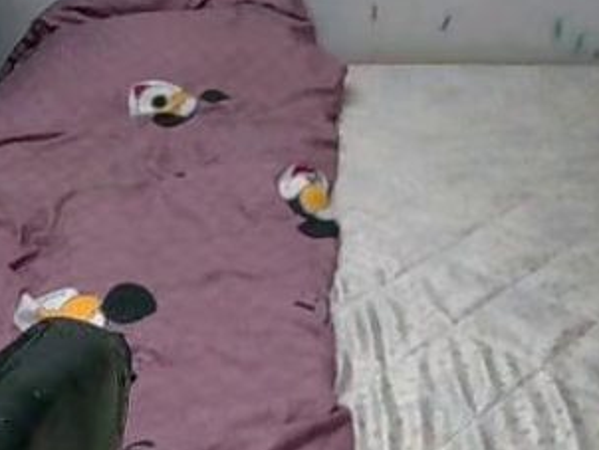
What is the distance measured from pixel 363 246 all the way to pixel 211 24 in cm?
52.3

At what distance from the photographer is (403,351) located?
2.335 ft

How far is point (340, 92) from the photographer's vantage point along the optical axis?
1172 millimetres

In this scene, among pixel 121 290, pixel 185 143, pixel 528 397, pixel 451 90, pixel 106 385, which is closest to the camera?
pixel 106 385

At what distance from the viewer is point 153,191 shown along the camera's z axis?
91.8 cm

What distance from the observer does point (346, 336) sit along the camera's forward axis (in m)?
0.734

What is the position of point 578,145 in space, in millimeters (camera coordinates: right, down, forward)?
(368, -104, 1073)

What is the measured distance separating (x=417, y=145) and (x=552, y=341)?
426mm

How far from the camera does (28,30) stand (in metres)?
1.304

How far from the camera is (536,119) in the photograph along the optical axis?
3.764 ft

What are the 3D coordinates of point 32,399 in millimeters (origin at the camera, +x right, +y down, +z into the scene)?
(-25, 16, 74)

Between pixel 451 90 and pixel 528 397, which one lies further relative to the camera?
pixel 451 90

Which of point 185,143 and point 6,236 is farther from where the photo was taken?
point 185,143

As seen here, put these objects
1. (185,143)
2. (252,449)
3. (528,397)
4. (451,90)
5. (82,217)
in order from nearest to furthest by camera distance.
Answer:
(252,449) < (528,397) < (82,217) < (185,143) < (451,90)

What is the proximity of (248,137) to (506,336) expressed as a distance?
44.5 centimetres

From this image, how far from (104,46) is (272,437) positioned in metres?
0.768

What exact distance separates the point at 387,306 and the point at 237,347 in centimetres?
16.4

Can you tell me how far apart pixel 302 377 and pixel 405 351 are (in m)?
0.115

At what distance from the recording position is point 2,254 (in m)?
0.835

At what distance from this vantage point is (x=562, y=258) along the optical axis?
83.7 centimetres

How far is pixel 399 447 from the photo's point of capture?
2.013 feet

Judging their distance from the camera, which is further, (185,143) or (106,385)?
(185,143)

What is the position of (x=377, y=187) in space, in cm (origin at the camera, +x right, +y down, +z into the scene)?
(9.4, -4.4, 98.2)
